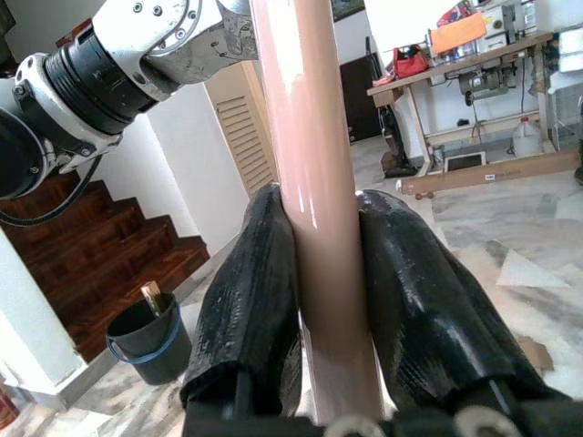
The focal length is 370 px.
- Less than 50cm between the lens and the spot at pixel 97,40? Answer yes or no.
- Yes.
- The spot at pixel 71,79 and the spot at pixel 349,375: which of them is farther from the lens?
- The spot at pixel 71,79.
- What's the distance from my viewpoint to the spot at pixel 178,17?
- About 19.0cm.
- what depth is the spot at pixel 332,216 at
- About 7.7cm.
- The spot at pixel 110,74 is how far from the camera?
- About 20.9cm.
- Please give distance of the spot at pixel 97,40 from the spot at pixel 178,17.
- About 5.2cm.
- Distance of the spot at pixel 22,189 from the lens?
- About 24.5cm.
